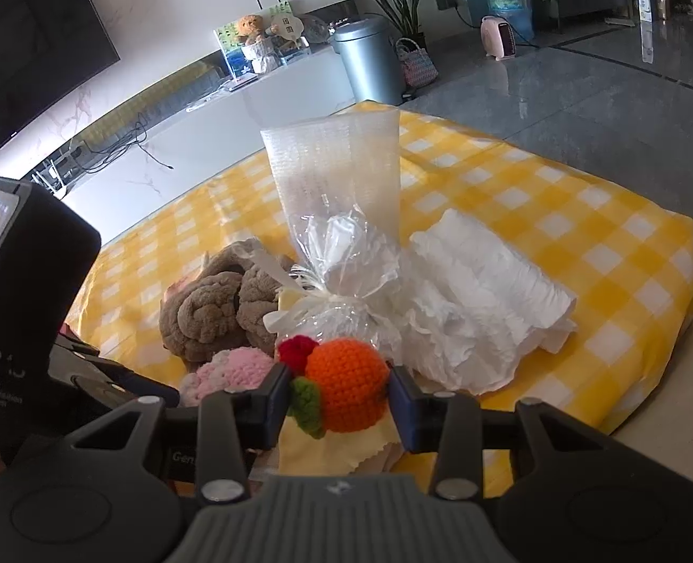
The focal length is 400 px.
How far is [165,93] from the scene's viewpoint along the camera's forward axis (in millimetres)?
1550

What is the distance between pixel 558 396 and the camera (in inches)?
8.24

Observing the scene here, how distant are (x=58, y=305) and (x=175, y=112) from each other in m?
1.752

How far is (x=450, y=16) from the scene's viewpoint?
1.897m

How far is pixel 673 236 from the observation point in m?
0.259

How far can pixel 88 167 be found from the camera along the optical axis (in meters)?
1.458

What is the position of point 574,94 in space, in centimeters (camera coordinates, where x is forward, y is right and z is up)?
(126.7, 90.4, 73.7)

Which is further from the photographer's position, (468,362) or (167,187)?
(167,187)

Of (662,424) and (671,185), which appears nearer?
(662,424)

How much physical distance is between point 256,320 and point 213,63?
1748 millimetres

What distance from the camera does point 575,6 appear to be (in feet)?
5.926

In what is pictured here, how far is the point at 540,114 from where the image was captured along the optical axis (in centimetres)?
121.7

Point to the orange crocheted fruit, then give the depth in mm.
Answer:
(350, 382), 117 mm

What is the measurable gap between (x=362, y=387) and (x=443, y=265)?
150mm

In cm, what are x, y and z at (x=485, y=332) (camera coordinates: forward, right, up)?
(21.2, 7.7, -2.8)

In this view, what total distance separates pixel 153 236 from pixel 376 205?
39.4 cm

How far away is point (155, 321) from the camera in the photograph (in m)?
0.387

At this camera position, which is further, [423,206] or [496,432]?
[423,206]
